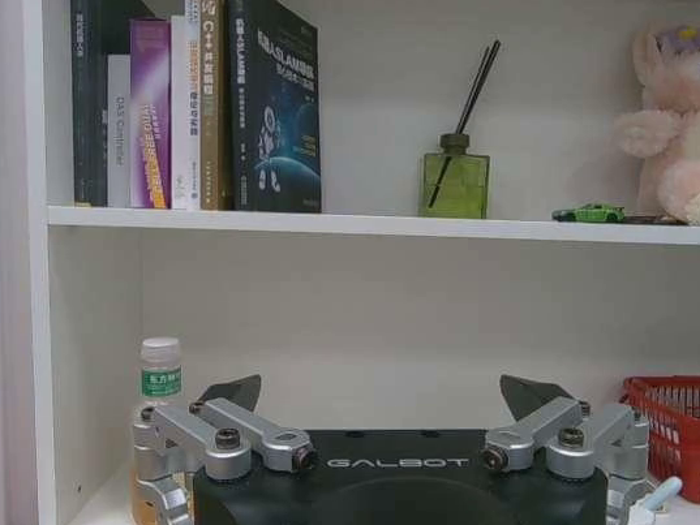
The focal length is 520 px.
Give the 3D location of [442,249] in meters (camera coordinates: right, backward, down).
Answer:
(0.136, -0.753, -0.019)

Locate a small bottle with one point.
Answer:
(157, 396)

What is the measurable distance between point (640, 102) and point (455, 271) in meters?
0.364

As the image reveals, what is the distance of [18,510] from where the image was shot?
30.82 inches

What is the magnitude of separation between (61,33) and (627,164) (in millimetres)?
741

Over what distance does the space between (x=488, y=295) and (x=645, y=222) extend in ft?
0.759

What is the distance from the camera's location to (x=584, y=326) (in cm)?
76.9

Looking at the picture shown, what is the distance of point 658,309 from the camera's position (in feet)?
2.524

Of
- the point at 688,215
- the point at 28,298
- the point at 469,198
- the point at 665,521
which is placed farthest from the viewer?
the point at 28,298

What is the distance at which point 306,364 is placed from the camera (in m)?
0.765

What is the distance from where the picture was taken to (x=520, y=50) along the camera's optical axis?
2.387 feet

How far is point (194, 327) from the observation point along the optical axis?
2.482 feet

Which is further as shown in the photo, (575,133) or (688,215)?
(575,133)

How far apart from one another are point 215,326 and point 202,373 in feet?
0.244

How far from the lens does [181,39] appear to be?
547mm

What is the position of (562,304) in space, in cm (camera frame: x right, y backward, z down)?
(31.9, -76.5, 6.3)

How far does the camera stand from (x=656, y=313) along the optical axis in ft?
2.525

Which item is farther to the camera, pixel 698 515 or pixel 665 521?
pixel 698 515
